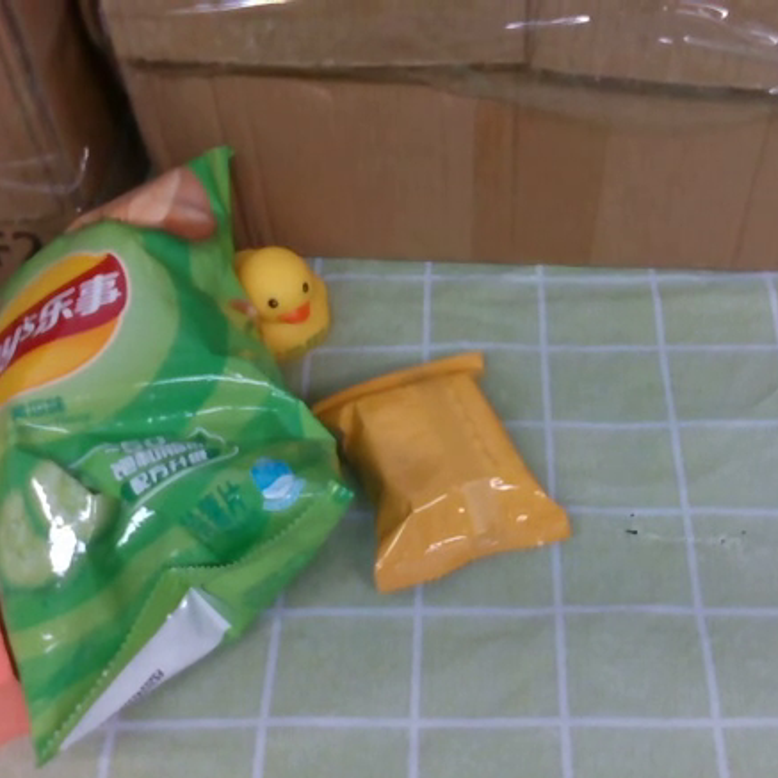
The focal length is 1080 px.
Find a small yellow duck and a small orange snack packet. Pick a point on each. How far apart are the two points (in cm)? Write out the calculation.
Small yellow duck: at (291, 310), depth ≈ 41.4 cm
Small orange snack packet: at (453, 488), depth ≈ 36.8 cm
Gap across the image ≈ 9.2 cm
Depth gap = 41.4 − 36.8 = 4.6 cm
Total distance = √(gap across the image² + depth gap²) = √(9.2² + 4.6²) = 10.3 cm
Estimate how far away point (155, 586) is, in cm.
32.9
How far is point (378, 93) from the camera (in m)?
0.394
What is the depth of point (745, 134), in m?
0.400
